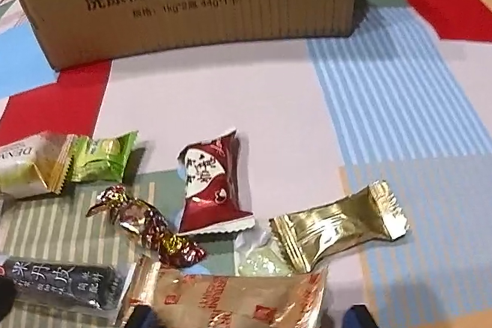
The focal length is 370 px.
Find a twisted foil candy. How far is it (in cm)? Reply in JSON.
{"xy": [148, 227], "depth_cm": 16.0}
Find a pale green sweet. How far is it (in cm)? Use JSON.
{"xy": [259, 263], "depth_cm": 16.1}
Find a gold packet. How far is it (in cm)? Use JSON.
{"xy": [337, 230], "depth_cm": 16.3}
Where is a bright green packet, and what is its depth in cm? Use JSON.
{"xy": [101, 157], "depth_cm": 18.4}
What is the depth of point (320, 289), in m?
0.11
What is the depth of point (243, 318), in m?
0.11
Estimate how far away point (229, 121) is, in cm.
20.7
